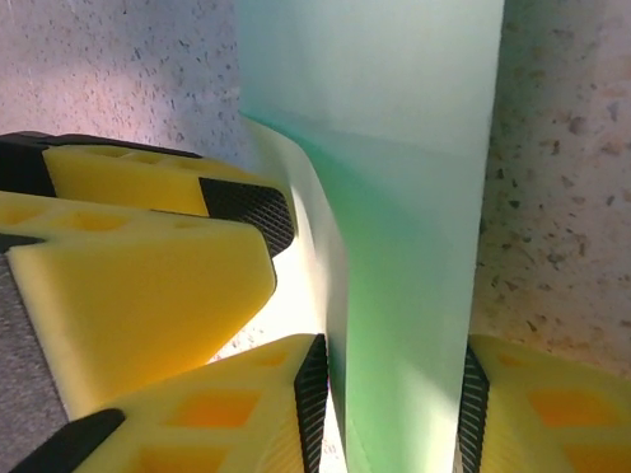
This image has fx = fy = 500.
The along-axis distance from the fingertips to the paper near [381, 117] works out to 3.0 centimeters.
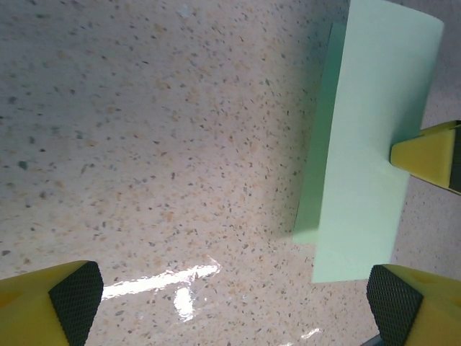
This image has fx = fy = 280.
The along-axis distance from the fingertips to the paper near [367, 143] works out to 11.5 centimeters.
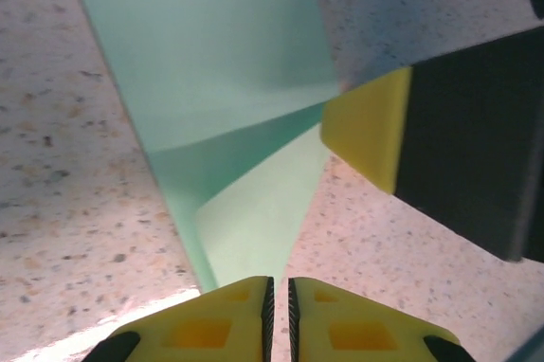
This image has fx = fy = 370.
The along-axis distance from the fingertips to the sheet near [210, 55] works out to 8.3 centimeters.
